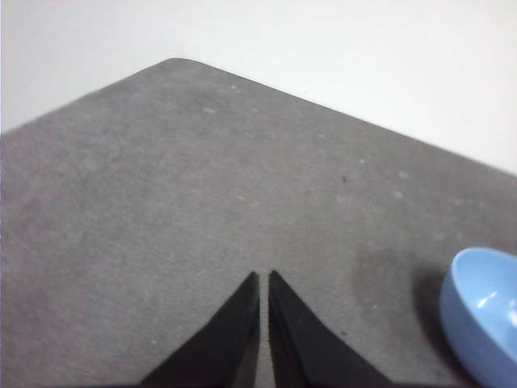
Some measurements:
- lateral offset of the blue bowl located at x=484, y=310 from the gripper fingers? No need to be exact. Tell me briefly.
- 19 centimeters to the right, more or less.
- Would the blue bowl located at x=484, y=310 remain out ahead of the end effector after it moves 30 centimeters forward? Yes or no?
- No
